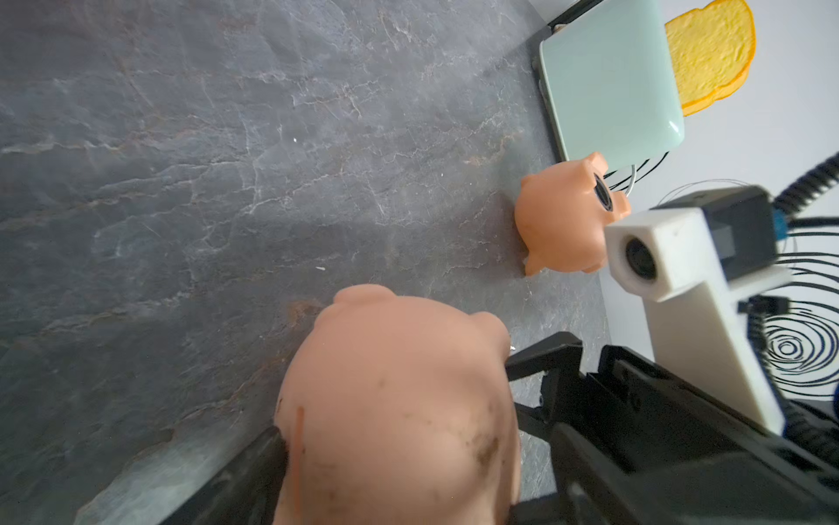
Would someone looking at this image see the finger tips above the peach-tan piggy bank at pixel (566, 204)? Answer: No
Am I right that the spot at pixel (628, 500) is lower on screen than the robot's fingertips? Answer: Yes
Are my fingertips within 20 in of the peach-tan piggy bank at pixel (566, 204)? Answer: Yes
